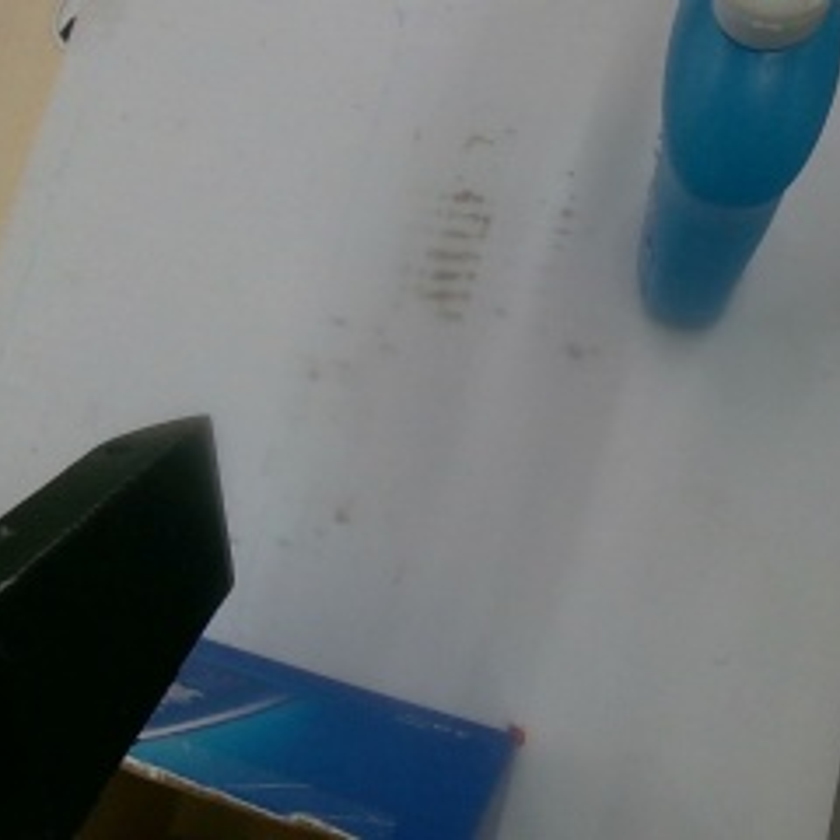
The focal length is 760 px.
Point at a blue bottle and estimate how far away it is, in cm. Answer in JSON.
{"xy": [754, 47], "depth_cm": 21.5}
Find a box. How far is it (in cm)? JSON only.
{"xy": [278, 754], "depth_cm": 24.6}
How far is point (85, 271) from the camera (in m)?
0.428
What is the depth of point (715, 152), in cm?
23.4
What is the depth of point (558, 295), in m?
0.394
